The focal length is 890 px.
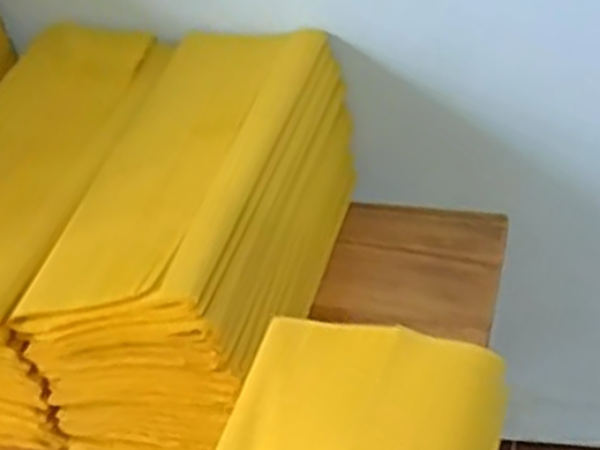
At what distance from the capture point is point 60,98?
0.675 m

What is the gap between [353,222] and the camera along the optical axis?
2.364 ft

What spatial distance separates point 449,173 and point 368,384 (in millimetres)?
348

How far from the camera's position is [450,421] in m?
0.397

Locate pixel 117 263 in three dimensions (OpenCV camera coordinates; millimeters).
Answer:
(-102, 22, 502)

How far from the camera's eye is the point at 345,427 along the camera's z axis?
0.405 meters

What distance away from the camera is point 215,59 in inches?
27.31

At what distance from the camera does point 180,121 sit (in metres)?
0.628

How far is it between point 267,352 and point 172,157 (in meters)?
0.185

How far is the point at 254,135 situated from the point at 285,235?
68mm

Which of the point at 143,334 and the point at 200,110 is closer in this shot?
the point at 143,334

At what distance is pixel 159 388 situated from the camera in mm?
517

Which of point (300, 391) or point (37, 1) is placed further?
point (37, 1)

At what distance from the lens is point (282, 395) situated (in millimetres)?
433

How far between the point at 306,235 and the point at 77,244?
0.540 feet

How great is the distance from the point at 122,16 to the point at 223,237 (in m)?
0.468

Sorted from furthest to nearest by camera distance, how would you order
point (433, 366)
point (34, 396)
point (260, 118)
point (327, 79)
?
point (327, 79), point (260, 118), point (34, 396), point (433, 366)

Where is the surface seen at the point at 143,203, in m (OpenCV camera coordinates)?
(-0.096, -0.013, 0.553)

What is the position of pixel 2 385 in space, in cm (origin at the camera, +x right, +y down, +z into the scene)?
(-17.5, 9.5, 53.1)

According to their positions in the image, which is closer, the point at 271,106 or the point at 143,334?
the point at 143,334

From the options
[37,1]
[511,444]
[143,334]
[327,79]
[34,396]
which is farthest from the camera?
[511,444]

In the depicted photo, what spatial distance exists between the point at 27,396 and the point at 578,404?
1.936 feet

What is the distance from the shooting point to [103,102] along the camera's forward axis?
666 millimetres
